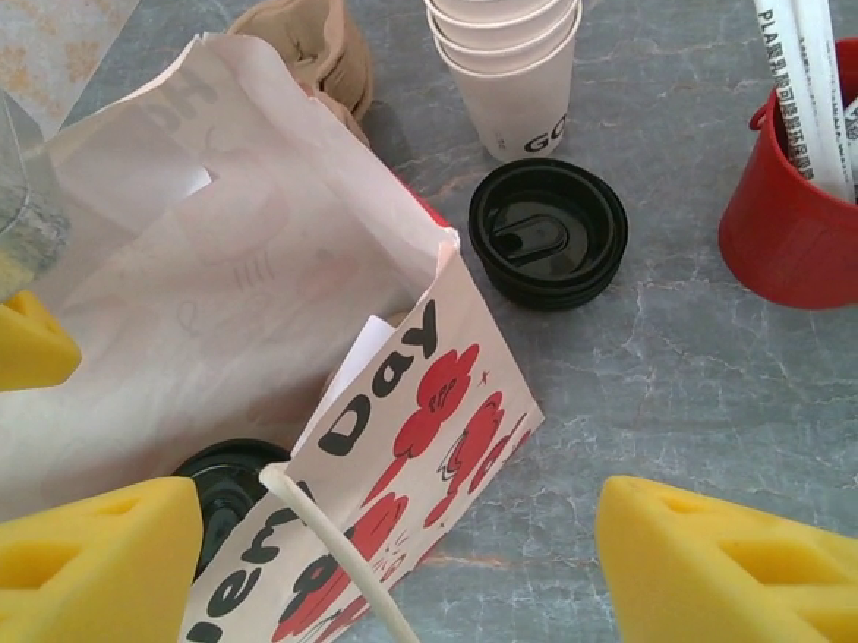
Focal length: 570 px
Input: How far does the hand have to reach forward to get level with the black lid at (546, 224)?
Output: 10.4 in more.
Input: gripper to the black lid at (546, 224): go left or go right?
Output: I'd say right.
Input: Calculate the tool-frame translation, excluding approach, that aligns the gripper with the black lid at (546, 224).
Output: It's 3.6 in right and 1.9 in down.
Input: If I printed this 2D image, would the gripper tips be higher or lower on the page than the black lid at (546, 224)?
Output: In the 2D image, the gripper tips appear lower than the black lid at (546, 224).
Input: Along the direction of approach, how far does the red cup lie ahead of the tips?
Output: It's 7.7 in.
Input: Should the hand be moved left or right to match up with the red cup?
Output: My answer: right.
